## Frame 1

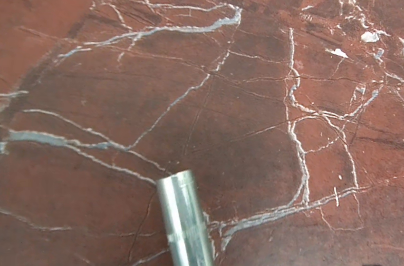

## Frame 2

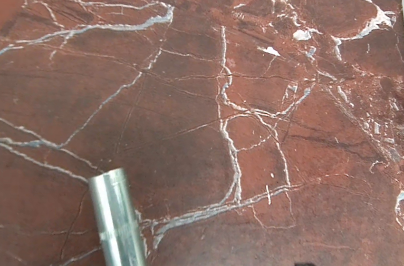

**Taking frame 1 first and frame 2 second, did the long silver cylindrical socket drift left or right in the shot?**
Left

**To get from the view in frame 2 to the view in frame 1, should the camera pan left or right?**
Left

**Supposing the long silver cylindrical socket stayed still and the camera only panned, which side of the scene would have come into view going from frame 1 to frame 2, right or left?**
Right

